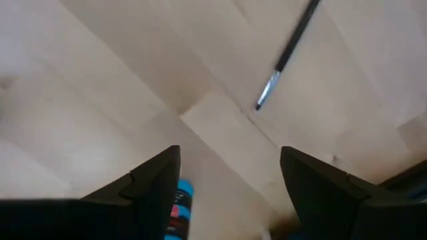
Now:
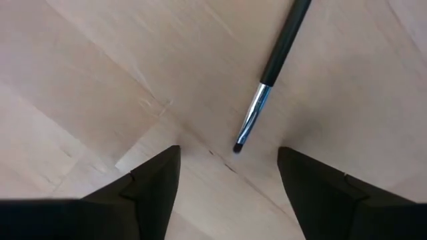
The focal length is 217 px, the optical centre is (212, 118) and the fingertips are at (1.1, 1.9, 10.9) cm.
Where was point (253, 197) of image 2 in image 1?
[261, 141]
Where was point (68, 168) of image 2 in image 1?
[152, 117]
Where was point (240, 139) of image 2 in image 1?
[260, 102]
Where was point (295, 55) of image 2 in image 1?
[294, 56]
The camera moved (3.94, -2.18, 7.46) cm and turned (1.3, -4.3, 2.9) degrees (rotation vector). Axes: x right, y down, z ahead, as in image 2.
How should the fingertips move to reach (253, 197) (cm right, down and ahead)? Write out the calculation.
Same point in image 1: (261, 141)
Lens distortion: small
Without the rotation = (261, 141) rotated by (-1.3, 4.3, -2.9) degrees = (280, 144)
Disparity in y = 144 - 197 = -53 px
Pixels from centre = 144 - 118 = 26 px
Depth = (focal length × move down - pixels from centre × move ahead) / disparity = (217 × (-2.18) - 26 × 7.46) / (-53) = (-473.06 - 193.96) / (-53) = -667.02 / (-53) = 12.6 cm
Right of the camera = (x - centre x) × depth / focal length = (253 - 212) × 12.6 / 217 = 2.4 cm
Down from the camera = (y - centre y) × depth / focal length = (197 - 118) × 12.6 / 217 = 4.6 cm
From the fingertips = (right, down, depth) - fingertips = (2.4, 4.6, 12.6) - (1.1, 1.9, 10.9) = (1.3, 2.7, 1.7) cm
Between the fingers? no
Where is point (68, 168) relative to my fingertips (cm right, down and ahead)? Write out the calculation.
Same point in image 1: (152, 117)
Lens distortion: small
Without the rotation = (152, 117) rotated by (-1.3, 4.3, -2.9) degrees = (169, 124)
Disparity in x = 169 - 68 = 101 px
Pixels from centre = 169 - 212 = -43 px
Depth = (focal length × move right - pixels from centre × move ahead) / disparity = (217 × 3.94 - (-43) × 7.46) / 101 = (854.98 - (-320.78)) / 101 = 1175.76 / 101 = 11.6 cm
Right of the camera = (x - centre x) × depth / focal length = (68 - 212) × 11.6 / 217 = -7.7 cm
Down from the camera = (y - centre y) × depth / focal length = (168 - 118) × 11.6 / 217 = 2.7 cm
From the fingertips = (right, down, depth) - fingertips = (-7.7, 2.7, 11.6) - (1.1, 1.9, 10.9) = (-8.8, 0.8, 0.7) cm
Between the fingers? no
